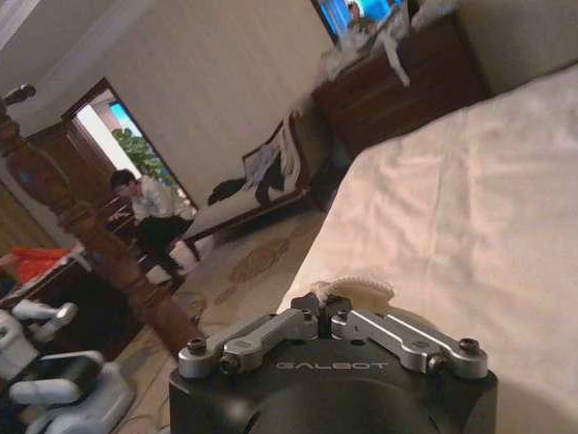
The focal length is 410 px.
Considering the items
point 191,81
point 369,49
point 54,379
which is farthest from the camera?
point 191,81

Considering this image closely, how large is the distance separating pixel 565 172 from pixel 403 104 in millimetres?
2306

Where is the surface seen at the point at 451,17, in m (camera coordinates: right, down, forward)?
(1.079, -1.325, 2.628)

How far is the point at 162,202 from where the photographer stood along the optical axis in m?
3.894

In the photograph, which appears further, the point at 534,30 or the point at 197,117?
the point at 197,117

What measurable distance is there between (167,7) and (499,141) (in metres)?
3.633

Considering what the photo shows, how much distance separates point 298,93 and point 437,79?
4.461ft

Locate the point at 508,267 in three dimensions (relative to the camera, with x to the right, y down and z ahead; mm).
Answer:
(383, 88, 697)

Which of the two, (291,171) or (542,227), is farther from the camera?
(291,171)

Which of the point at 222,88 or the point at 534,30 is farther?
the point at 222,88

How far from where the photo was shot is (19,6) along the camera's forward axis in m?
3.178

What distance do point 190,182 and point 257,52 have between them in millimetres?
1766

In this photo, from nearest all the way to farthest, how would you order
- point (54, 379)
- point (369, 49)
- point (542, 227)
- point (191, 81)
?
1. point (542, 227)
2. point (54, 379)
3. point (369, 49)
4. point (191, 81)

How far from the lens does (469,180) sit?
1060mm

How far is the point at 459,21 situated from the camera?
2.633m

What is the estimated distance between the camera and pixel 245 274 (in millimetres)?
3228

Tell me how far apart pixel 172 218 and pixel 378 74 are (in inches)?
91.22

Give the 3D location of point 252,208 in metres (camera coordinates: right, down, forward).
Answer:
(-0.323, -0.080, 3.655)

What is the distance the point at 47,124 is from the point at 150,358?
3543mm

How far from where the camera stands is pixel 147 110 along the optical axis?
14.745ft

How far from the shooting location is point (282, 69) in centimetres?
372.4

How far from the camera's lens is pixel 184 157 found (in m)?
4.643

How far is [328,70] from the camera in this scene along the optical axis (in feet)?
10.343
